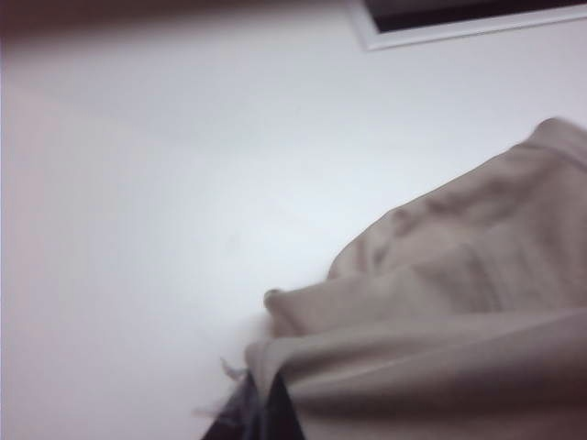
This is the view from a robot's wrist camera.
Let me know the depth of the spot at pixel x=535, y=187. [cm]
From the viewpoint of this photo, the spot at pixel x=535, y=187 is 22.7 centimeters away.
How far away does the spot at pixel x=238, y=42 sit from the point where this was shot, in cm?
Along the camera's viewing axis, the spot at pixel x=238, y=42 is 28.3 centimeters out.
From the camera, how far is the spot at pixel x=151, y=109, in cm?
Measured from the camera, the spot at pixel x=151, y=109 is 25.5 centimeters away.
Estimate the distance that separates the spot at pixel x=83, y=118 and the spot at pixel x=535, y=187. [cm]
A string stretched from the spot at pixel x=83, y=118 to the spot at pixel x=535, y=187 would measure 26.1 centimeters.
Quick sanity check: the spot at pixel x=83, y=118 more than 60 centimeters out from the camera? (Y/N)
N.
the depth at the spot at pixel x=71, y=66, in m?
The distance from the camera to the spot at pixel x=71, y=66 is 0.268 meters.
